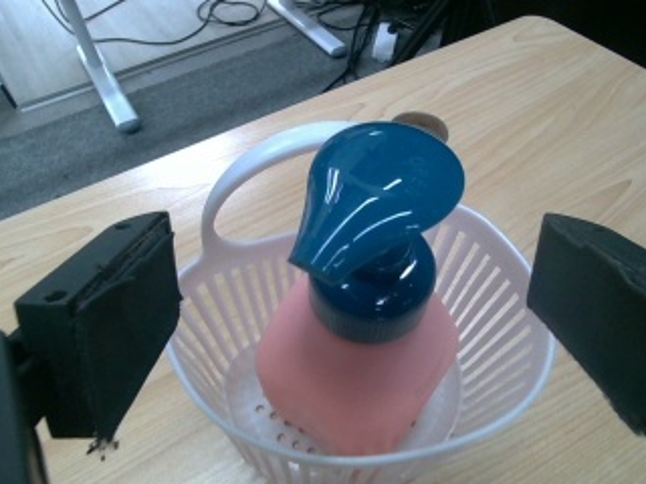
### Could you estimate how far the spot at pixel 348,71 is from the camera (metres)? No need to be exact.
1.52

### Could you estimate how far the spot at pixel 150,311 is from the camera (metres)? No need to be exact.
0.09

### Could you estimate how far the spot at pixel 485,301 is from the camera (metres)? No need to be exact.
0.19

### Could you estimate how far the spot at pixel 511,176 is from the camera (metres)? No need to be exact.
0.33

